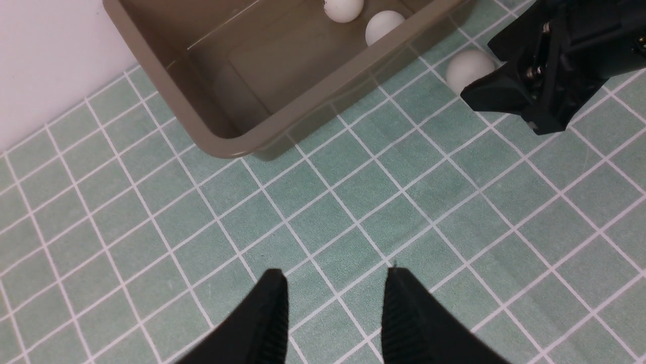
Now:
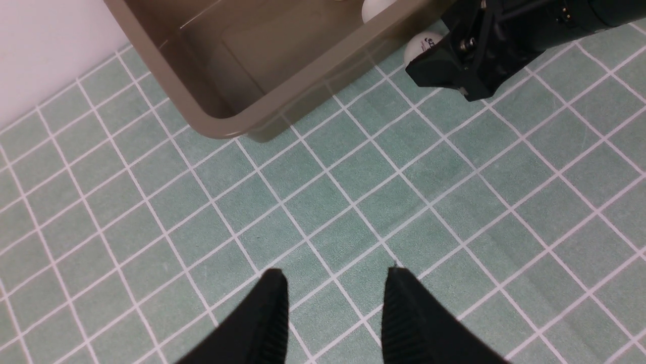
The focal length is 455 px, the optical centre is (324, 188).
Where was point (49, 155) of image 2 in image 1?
[56, 173]
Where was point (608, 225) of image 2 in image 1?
[611, 245]
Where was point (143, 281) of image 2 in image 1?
[148, 298]
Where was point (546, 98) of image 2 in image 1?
hidden
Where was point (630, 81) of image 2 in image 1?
[630, 102]
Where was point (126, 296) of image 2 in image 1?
[131, 313]
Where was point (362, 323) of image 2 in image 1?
[366, 343]
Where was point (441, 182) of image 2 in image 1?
[444, 201]
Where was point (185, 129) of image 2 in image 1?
[191, 148]
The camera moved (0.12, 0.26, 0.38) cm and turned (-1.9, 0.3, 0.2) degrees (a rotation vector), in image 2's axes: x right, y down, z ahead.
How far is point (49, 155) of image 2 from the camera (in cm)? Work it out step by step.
Match in image 1: (56, 173)
Lens distortion: small
Without the rotation = (56, 173) rotated by (1.9, -0.3, -0.2) degrees = (52, 159)
Parallax in y = 159 - 155 = 4 px, too small to triangulate
Depth by eye ~ 44.3 cm
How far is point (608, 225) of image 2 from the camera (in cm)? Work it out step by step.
Match in image 1: (611, 245)
Lens distortion: small
Without the rotation = (611, 245) rotated by (1.9, -0.3, -0.2) degrees = (607, 229)
Parallax in y = 229 - 225 = 4 px, too small to triangulate
Depth by eye ~ 34.6 cm
